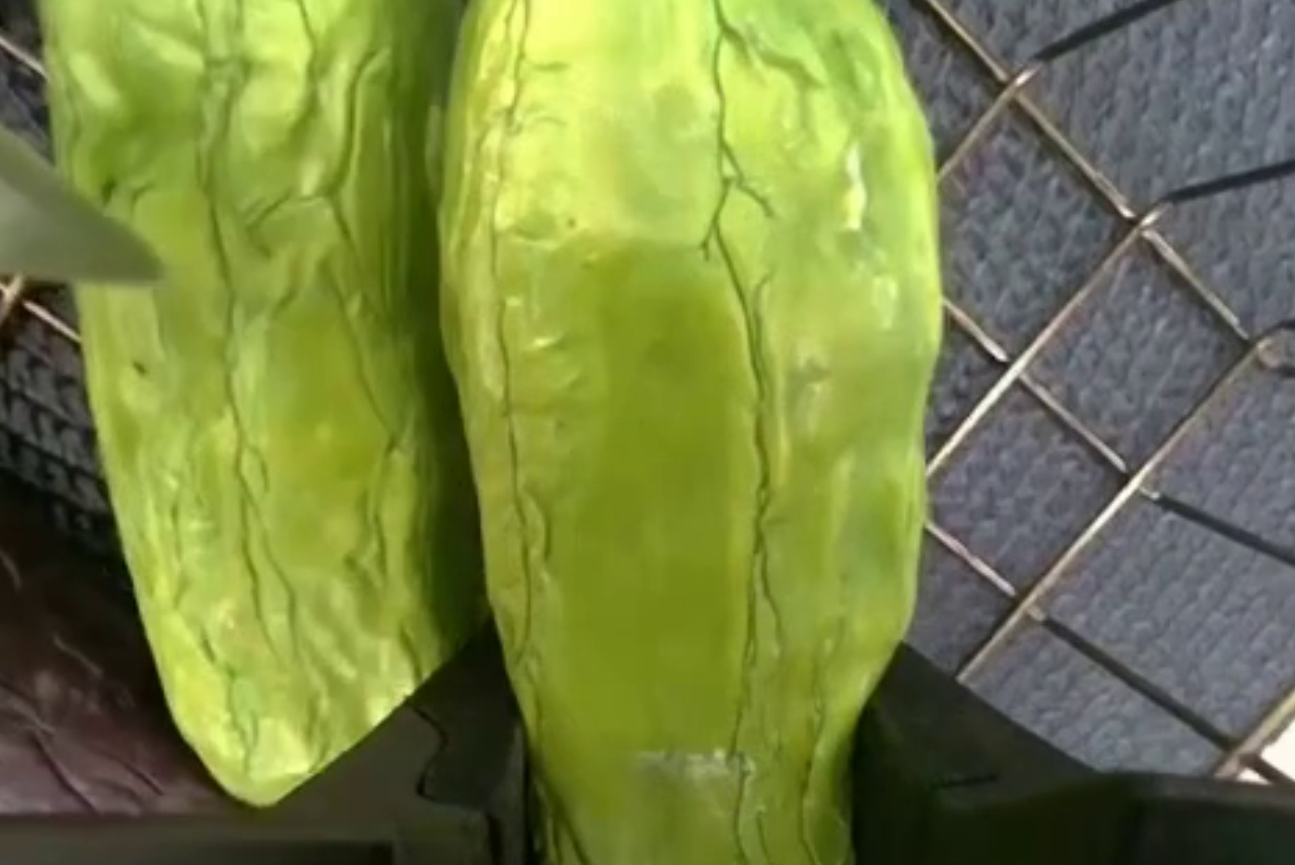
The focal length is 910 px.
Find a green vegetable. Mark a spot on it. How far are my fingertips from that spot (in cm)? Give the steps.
Where the fingertips would meet: at (647, 630), depth ~ 10.9 cm
Green vegetable: at (693, 304), depth ~ 6.1 cm
Forward = object depth - fingertip depth = 6.1 - 10.9 = -4.8 cm
Right of the fingertips ~ -0.1 cm
Down from the fingertips ~ -3.0 cm
Straight-line distance = sqrt(forward**2 + right**2 + down**2) = sqrt((-4.8)**2 + (-0.1)**2 + (-3.0)**2) = 5.7 cm
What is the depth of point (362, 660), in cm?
9.0
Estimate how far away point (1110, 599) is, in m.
0.148
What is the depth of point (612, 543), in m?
0.066
